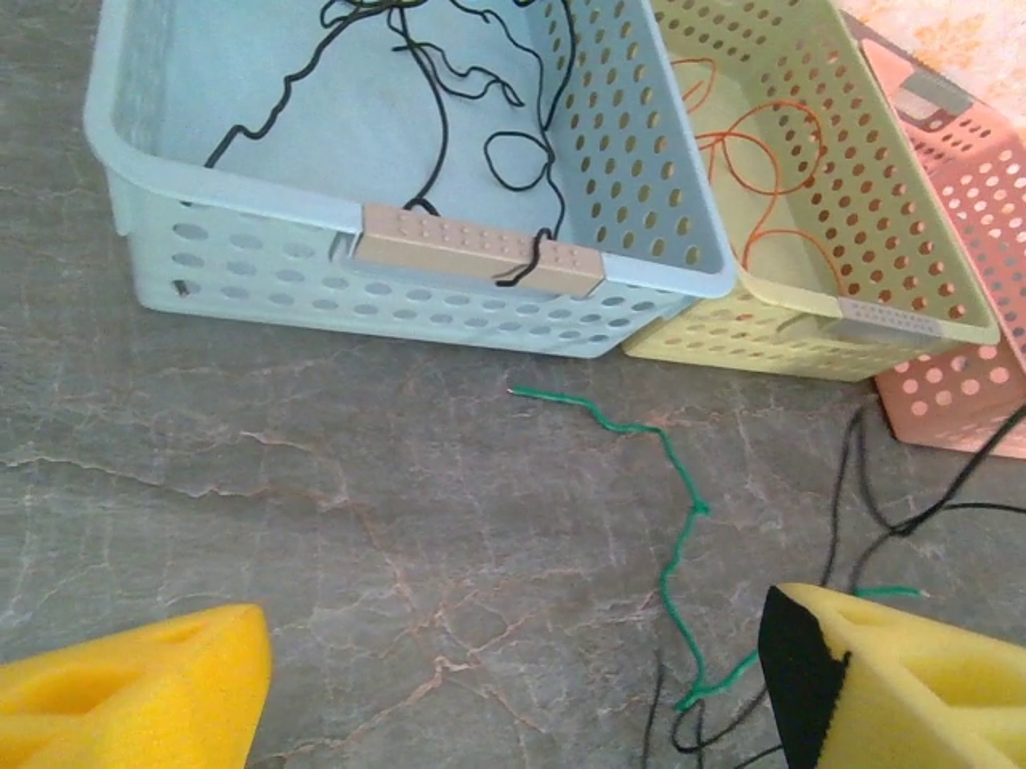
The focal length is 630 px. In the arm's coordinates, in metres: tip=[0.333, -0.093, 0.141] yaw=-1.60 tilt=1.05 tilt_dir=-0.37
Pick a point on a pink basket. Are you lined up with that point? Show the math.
Pink basket: pixel (946, 401)
Where the gripper would land if lowered straight down: (309, 679)
Error right in the image ~ 0.337 m
Error up in the image ~ 0.155 m
Image right, in the arm's axes = (cos(yaw), sin(yaw)) = (cos(-1.60), sin(-1.60)) = (-0.029, -1.000)
Image up, in the arm's axes = (-sin(yaw), cos(yaw)) = (1.000, -0.029)
Move = error right * image right + error up * image up = 0.337 * (-0.029, -1.000) + 0.155 * (1.000, -0.029) = (0.145, -0.341) m
Target = tip + move = (0.333, -0.093) + (0.145, -0.341) = (0.478, -0.434) m
Length of the move = sqrt(0.145**2 + (-0.341)**2) = 0.371 m
Lined up (within 0.02 m)? 0.371 >= 0.02, so no
